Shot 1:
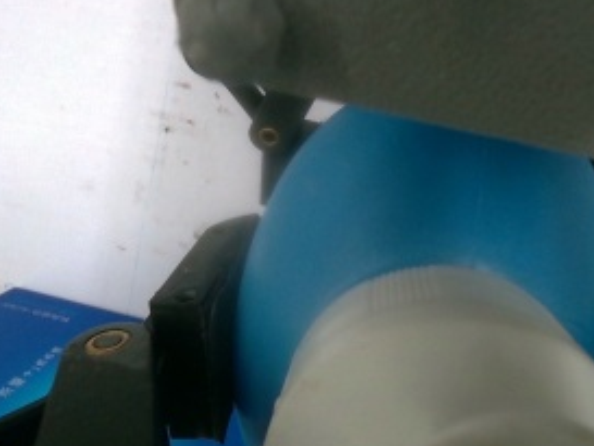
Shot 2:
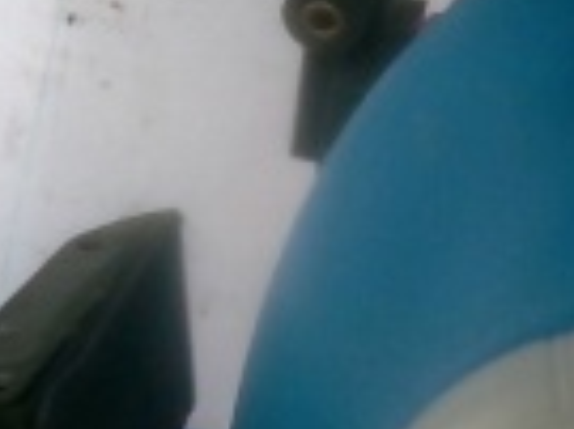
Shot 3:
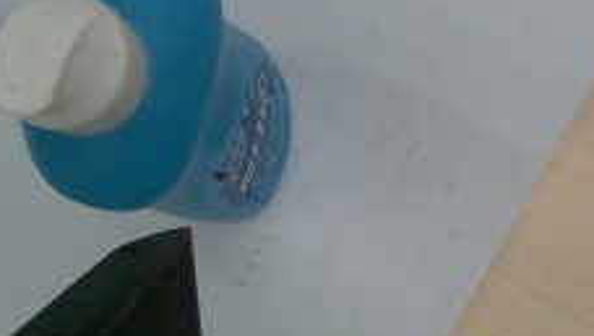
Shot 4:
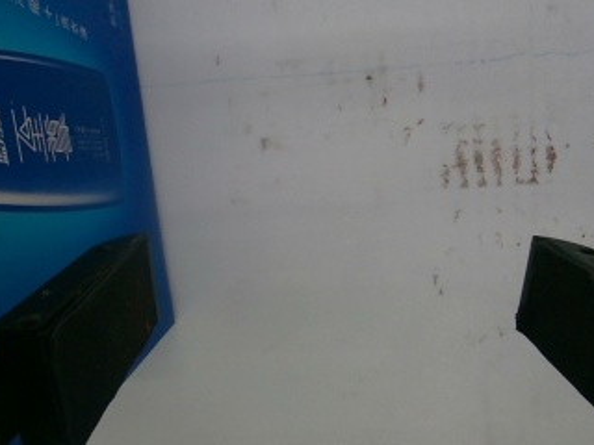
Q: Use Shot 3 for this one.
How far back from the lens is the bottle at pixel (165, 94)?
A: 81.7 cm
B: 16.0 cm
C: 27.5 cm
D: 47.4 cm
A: B: 16.0 cm
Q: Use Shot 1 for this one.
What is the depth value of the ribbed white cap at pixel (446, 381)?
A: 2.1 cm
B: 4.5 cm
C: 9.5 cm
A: B: 4.5 cm
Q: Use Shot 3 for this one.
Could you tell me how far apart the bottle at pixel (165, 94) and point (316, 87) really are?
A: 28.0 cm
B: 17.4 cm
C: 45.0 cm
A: B: 17.4 cm
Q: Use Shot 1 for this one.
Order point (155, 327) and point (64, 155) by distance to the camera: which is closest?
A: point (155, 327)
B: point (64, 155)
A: A: point (155, 327)
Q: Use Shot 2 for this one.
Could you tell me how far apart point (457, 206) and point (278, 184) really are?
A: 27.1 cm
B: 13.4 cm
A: A: 27.1 cm
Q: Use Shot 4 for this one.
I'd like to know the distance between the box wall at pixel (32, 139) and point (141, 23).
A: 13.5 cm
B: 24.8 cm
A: A: 13.5 cm
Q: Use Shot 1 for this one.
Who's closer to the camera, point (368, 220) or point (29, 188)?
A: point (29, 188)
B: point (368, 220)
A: B: point (368, 220)
